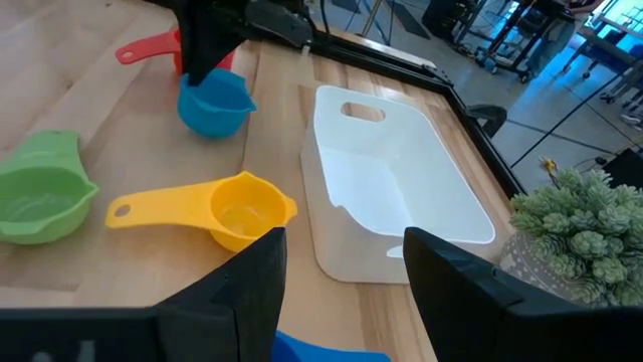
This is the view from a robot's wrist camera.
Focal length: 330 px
In the end effector's own frame, reaching the blue cup at (219, 117) takes a move of 110 millimeters to the left, 4 millimeters up and 231 millimeters forward.
From the hand's current position, the yellow cup at (237, 206) is to the left.
The camera is separated from the white basket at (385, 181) by 413 millimeters.
To line the gripper up with the white basket, it needs to move 73 millimeters to the right.
Relative to the gripper, the spiky green plant is on the right.
The z-distance from the camera to the yellow cup at (237, 206) is 293 millimeters.
